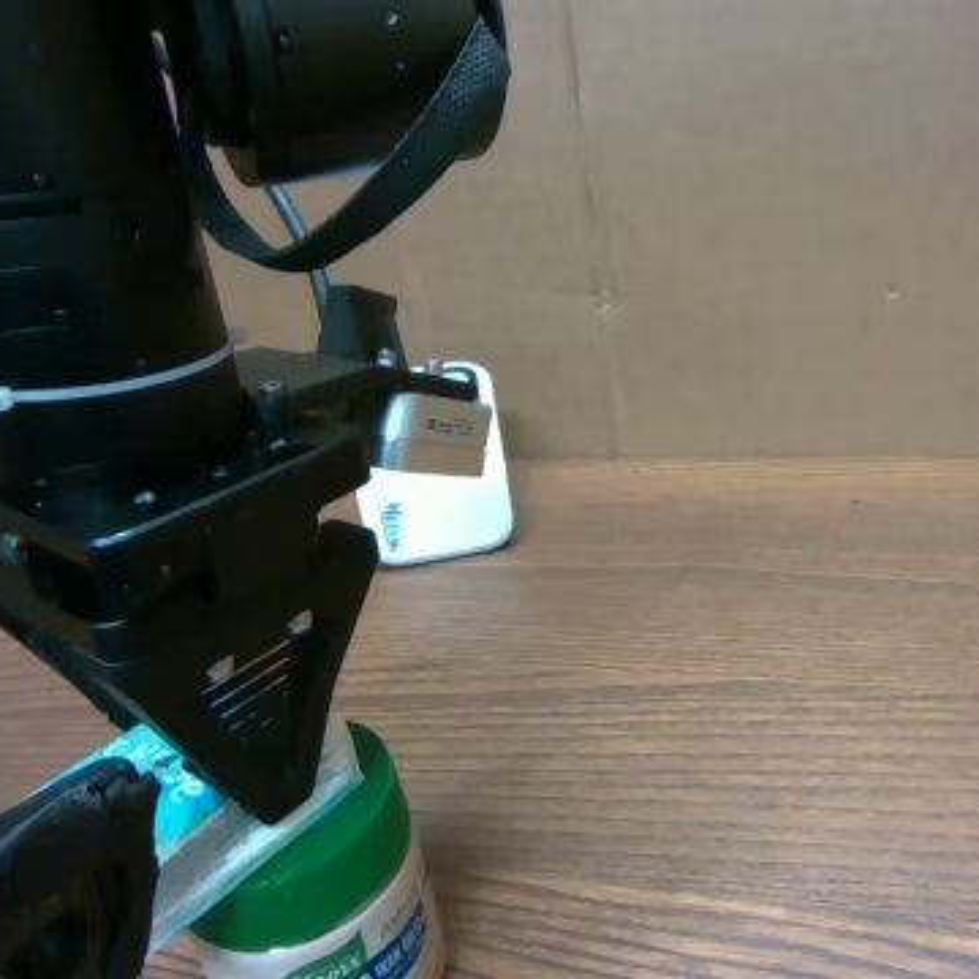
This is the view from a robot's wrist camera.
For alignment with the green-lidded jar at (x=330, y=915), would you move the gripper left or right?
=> Left.
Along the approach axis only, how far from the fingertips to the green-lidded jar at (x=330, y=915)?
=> 8.9 centimetres.
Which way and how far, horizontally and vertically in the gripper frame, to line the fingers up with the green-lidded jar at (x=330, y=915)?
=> 7.6 centimetres left, then 12.5 centimetres down.
